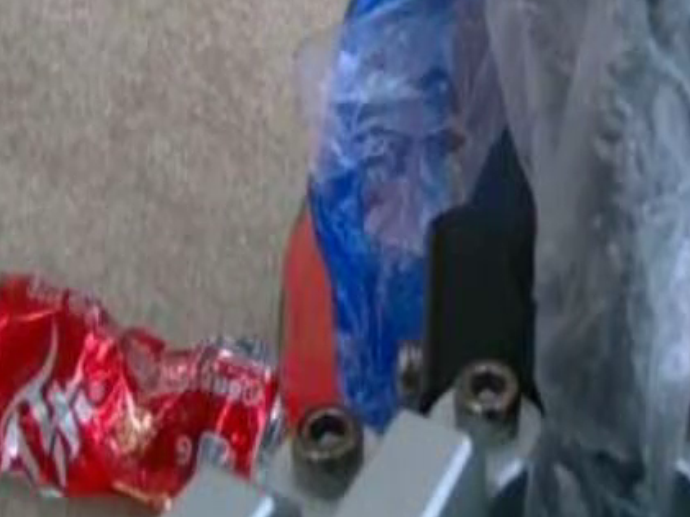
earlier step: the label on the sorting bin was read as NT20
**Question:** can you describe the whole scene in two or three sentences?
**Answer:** a gripper with metal bolts reaches over a plain beige-brown surface, with crumpled blue plastic-looking material at its fingers. a crushed, shiny red can with white lettering lies on the left. cloudy see-through plastic hangs down the right side.

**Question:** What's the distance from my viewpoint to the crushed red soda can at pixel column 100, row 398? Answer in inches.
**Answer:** 13.4 in

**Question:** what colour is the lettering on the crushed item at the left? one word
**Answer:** white

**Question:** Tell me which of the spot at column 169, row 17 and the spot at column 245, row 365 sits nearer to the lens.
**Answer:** The spot at column 245, row 365

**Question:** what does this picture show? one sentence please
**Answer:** a close-up of a gripper with crumpled blue and clear plastic around it, next to a crushed red can on a beige-brown surface.

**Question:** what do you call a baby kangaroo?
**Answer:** a joey

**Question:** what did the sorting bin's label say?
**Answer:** it said NT20

